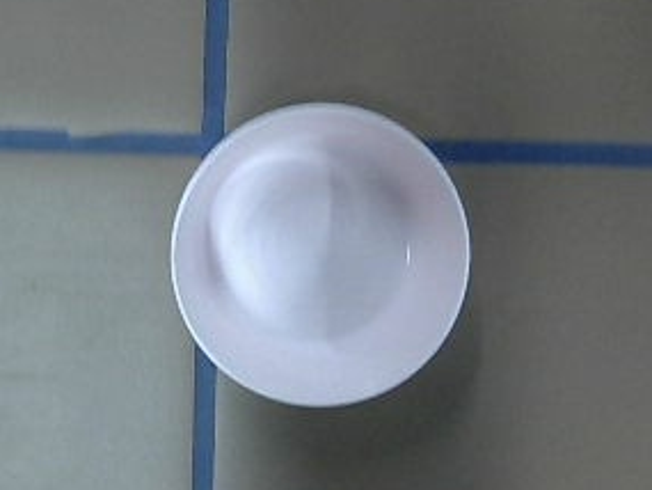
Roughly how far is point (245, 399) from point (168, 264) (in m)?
0.071

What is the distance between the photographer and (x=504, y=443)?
49.2cm

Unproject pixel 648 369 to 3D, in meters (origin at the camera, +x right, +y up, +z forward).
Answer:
(0.142, -0.056, 0.496)

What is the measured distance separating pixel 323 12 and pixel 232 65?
47 millimetres

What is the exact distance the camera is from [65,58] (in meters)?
0.471

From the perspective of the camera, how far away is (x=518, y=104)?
488mm

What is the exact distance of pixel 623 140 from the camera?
0.492m

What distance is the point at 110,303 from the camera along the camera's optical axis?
0.477 m

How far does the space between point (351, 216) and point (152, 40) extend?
120 millimetres

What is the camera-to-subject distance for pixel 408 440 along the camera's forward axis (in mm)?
488

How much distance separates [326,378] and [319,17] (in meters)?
0.162

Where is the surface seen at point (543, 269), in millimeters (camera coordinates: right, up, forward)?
(96, -11, 491)

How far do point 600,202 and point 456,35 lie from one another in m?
0.098

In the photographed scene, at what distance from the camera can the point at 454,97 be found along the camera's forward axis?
486mm

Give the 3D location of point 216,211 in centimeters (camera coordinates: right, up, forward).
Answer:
(-4.9, 1.5, 47.0)

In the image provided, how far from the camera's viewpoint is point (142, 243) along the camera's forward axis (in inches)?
18.79

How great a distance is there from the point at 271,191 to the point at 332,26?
0.079m

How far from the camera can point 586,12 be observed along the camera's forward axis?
48.9 cm
